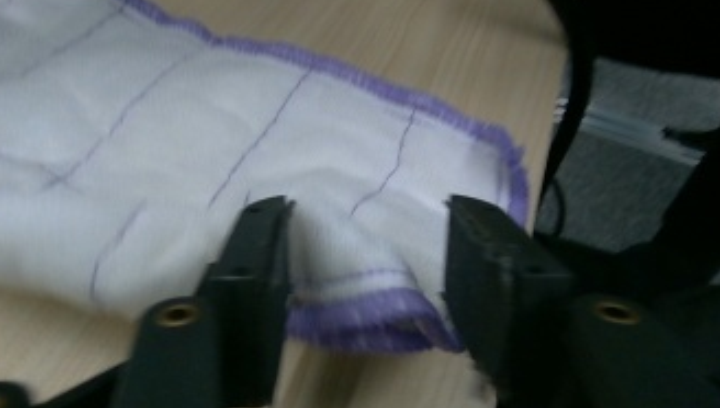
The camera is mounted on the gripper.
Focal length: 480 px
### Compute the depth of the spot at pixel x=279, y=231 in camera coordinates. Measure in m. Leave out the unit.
0.088

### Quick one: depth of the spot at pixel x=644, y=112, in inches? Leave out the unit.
40.3

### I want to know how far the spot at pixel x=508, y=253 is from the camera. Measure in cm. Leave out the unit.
7.8

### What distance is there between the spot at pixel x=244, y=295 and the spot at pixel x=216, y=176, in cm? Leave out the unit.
8.8

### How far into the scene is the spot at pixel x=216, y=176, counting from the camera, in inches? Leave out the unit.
5.9

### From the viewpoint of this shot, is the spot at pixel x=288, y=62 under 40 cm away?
Yes

